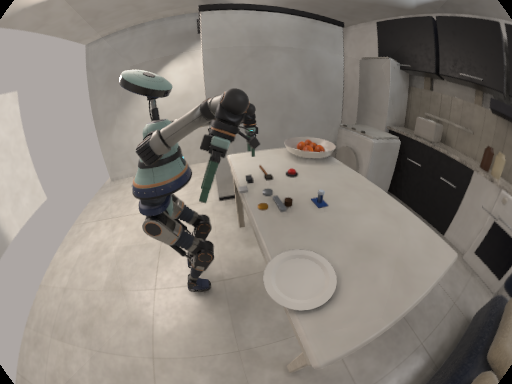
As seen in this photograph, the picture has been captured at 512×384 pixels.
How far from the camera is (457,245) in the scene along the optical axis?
1.20m

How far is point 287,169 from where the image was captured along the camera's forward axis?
1255 millimetres

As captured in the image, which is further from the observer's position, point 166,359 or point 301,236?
point 166,359

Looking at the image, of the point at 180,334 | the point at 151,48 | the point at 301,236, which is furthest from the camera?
the point at 151,48

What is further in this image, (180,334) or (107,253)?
(107,253)

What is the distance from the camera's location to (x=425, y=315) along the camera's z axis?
31.31 inches

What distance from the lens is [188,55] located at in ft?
8.08

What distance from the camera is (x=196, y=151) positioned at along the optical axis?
3403 mm

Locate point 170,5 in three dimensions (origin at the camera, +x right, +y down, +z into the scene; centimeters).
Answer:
(-129.7, -283.0, 157.5)

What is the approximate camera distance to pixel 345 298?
46.0 cm

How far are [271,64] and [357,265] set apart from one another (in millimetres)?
2003

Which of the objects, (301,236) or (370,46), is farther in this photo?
(370,46)

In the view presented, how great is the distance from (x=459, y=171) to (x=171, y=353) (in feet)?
10.23

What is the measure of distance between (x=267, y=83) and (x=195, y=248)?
1.77 meters

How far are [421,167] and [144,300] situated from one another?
3309 millimetres

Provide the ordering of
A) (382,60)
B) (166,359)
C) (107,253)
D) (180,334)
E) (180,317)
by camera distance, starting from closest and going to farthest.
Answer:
(166,359) → (180,334) → (180,317) → (107,253) → (382,60)

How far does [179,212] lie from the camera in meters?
1.16

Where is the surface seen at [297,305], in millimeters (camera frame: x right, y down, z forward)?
(118, 324, 454)

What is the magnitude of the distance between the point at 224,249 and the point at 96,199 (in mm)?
2787

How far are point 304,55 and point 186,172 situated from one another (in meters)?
1.91

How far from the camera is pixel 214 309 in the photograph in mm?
1142

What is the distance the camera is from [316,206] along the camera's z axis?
87.8 centimetres

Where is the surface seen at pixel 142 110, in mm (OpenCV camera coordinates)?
(-2052, -1474, 2708)
